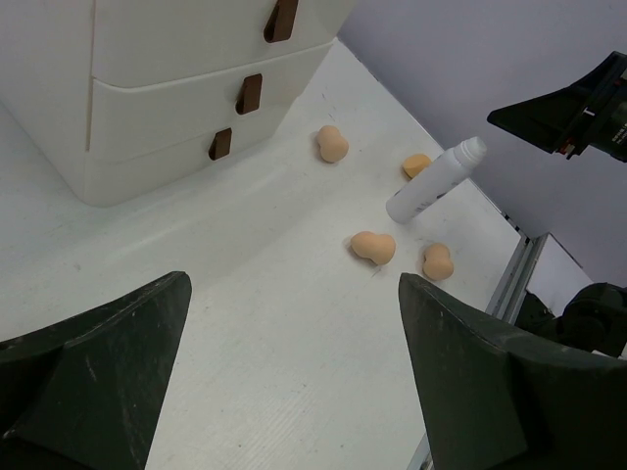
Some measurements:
Of the drawer @ column 149, row 41 and the brown handle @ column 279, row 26, the object located closer to the end-effector's fingertips is the drawer.
Vertical direction of the brown handle from the white tube in the frame: up
The gripper backs away from the white tube by moving to the left.
the depth move for the white tube to reach the brown handle, relative to the camera, is closer
